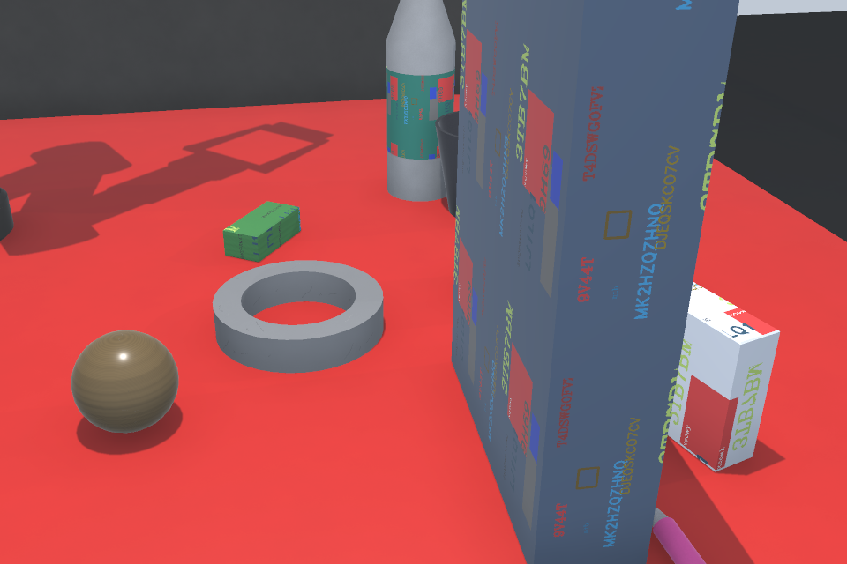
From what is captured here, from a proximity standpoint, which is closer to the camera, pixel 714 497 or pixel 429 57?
pixel 714 497

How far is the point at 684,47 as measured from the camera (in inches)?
12.20

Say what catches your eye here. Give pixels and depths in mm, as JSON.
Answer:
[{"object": "box", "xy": [261, 231], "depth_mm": 701}]

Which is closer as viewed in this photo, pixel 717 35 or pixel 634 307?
pixel 717 35

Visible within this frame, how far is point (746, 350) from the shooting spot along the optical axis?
1.478 feet

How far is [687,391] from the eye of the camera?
1.601 ft

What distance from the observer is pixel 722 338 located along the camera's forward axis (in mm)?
457

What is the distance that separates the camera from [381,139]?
3.208 ft

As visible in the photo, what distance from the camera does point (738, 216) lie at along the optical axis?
0.799 meters

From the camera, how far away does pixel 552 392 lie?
14.45 inches

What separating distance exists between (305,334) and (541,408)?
0.717 ft

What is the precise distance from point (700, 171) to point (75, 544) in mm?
329

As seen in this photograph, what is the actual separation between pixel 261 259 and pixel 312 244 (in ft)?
0.159

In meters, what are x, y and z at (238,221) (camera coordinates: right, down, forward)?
(-0.146, -0.048, 0.718)

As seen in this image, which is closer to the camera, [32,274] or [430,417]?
[430,417]

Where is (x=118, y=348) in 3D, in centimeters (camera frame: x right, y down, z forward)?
(-16.2, 3.5, 48.3)

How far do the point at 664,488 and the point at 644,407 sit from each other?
112 millimetres

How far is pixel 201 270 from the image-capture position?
2.268 ft
